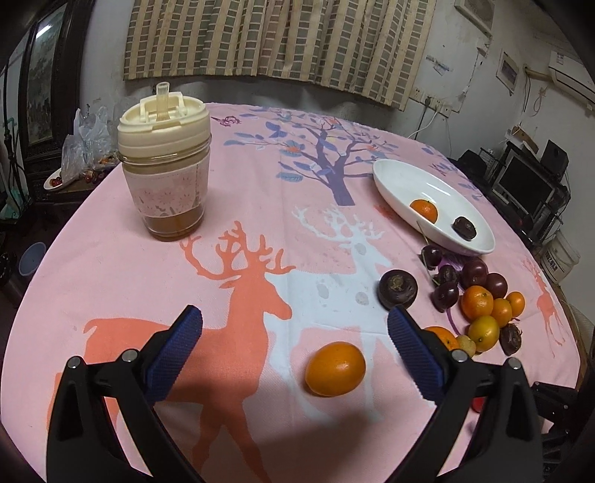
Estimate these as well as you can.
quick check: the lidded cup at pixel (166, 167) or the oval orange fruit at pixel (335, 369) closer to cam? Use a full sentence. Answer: Of the lidded cup at pixel (166, 167) and the oval orange fruit at pixel (335, 369), the shallower in depth is the oval orange fruit.
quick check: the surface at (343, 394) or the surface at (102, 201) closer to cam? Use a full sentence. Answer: Of the surface at (343, 394) and the surface at (102, 201), the shallower in depth is the surface at (343, 394).
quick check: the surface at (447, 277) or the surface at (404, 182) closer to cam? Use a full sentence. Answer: Of the surface at (447, 277) and the surface at (404, 182), the shallower in depth is the surface at (447, 277).
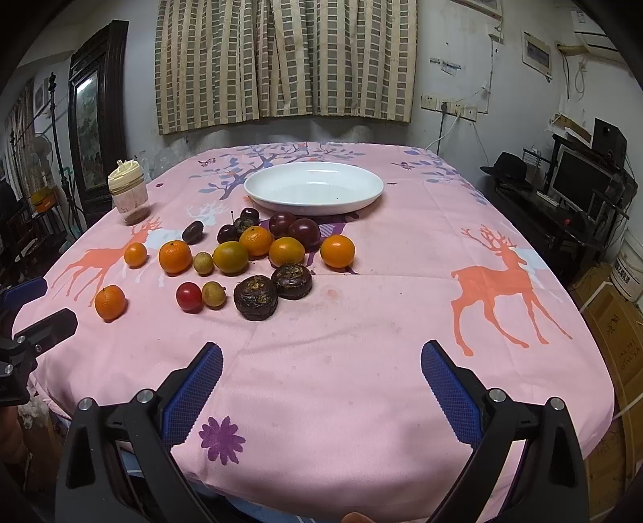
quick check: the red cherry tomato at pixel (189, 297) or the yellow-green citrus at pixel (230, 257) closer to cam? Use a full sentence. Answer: Of the red cherry tomato at pixel (189, 297) and the yellow-green citrus at pixel (230, 257), the shallower in depth is the red cherry tomato.
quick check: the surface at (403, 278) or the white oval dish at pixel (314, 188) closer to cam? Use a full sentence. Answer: Of the surface at (403, 278) and the white oval dish at pixel (314, 188), the shallower in depth is the surface at (403, 278).
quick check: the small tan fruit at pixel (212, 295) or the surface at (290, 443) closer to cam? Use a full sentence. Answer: Of the small tan fruit at pixel (212, 295) and the surface at (290, 443), the shallower in depth is the surface at (290, 443).
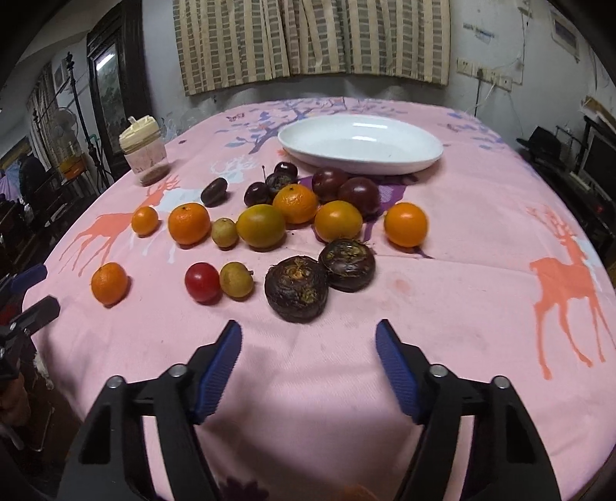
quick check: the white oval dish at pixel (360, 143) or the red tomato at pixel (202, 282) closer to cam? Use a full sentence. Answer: Of the white oval dish at pixel (360, 143) and the red tomato at pixel (202, 282), the shallower in depth is the red tomato.
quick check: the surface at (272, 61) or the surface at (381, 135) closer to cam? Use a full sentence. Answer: Of the surface at (272, 61) and the surface at (381, 135), the shallower in depth is the surface at (381, 135).
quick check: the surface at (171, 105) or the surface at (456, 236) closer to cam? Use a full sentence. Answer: Of the surface at (171, 105) and the surface at (456, 236), the shallower in depth is the surface at (456, 236).
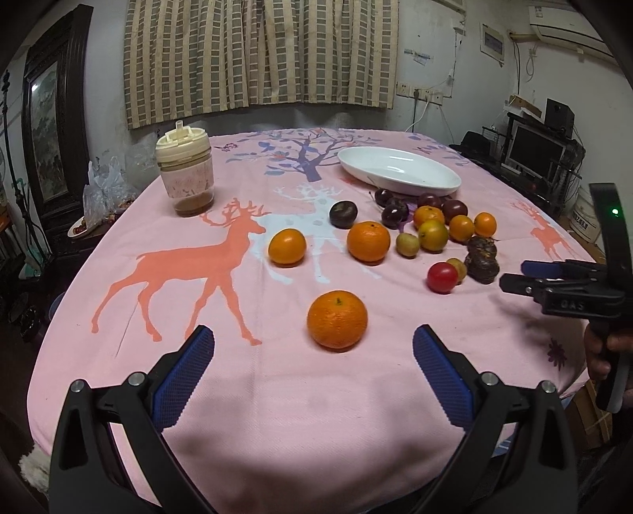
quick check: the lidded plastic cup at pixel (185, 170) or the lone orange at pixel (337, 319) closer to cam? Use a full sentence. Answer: Of the lidded plastic cup at pixel (185, 170) and the lone orange at pixel (337, 319), the shallower in depth is the lone orange.
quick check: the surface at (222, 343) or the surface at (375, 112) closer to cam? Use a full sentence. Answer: Of the surface at (222, 343) and the surface at (375, 112), the shallower in depth is the surface at (222, 343).
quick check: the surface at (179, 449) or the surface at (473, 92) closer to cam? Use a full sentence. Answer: Of the surface at (179, 449) and the surface at (473, 92), the shallower in depth is the surface at (179, 449).
